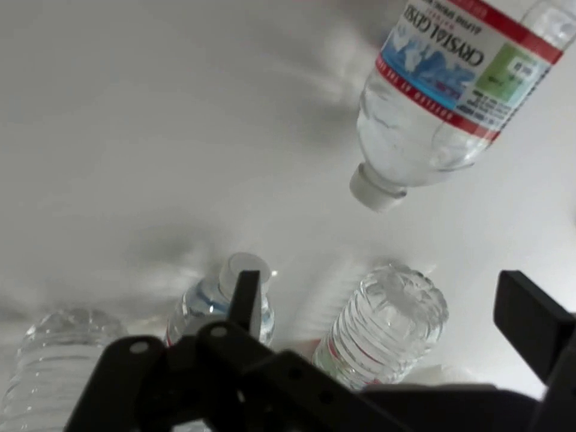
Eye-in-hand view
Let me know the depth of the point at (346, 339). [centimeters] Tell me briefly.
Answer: The camera is separated from the point at (346, 339) by 31.3 centimeters.
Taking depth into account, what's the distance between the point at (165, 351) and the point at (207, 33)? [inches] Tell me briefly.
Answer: Measured point to point, the point at (165, 351) and the point at (207, 33) are 5.6 inches apart.
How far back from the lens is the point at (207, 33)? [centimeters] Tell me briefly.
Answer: Along the camera's viewing axis, the point at (207, 33) is 19.3 centimeters out.
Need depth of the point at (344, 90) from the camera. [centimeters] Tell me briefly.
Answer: In camera coordinates, the point at (344, 90) has a depth of 22.6 centimeters.
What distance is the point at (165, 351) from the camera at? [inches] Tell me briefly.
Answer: Relative to the camera, the point at (165, 351) sits at a depth of 4.2 inches.
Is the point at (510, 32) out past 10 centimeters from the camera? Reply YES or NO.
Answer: YES
